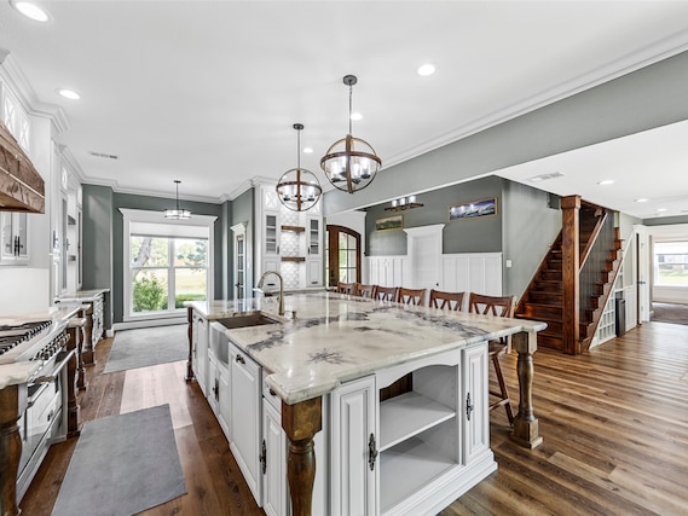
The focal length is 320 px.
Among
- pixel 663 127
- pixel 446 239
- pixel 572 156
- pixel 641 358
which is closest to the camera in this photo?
pixel 663 127

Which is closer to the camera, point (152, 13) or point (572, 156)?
point (152, 13)

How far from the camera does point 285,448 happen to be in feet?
4.63

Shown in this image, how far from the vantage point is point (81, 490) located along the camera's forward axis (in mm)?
1964

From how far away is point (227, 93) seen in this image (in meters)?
2.92

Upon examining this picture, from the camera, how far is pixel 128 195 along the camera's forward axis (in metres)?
6.62

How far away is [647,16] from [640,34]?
184mm

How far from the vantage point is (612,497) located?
177cm

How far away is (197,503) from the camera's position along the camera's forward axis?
183cm

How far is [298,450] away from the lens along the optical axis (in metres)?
1.23

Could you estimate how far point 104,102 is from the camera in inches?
122

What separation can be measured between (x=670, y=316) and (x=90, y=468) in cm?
1110

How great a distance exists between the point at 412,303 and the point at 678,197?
486cm

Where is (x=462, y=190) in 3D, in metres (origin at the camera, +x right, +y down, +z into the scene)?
(2.24, -1.27, 5.88)

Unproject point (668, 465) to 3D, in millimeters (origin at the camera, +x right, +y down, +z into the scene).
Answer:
(2139, 1369, 2024)

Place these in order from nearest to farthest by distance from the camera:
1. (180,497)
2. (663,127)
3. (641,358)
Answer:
(180,497) → (663,127) → (641,358)

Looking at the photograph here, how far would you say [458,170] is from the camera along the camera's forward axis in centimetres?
370

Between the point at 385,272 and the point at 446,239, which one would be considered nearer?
the point at 446,239

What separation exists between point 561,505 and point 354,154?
2595 millimetres

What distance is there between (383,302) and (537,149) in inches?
82.7

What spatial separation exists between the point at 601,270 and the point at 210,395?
21.2ft

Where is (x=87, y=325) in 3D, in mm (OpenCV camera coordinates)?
(-3488, 924, 4448)

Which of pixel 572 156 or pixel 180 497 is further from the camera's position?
pixel 572 156
